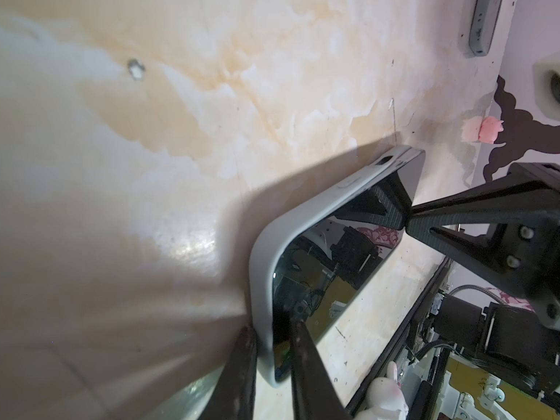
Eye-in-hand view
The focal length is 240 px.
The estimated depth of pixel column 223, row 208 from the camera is 8 cm.
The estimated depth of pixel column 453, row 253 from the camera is 18 cm.
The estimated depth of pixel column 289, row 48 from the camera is 8 cm.
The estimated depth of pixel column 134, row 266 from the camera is 6 cm.
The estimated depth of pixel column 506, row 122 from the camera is 55 cm.
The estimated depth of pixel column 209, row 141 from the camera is 7 cm.
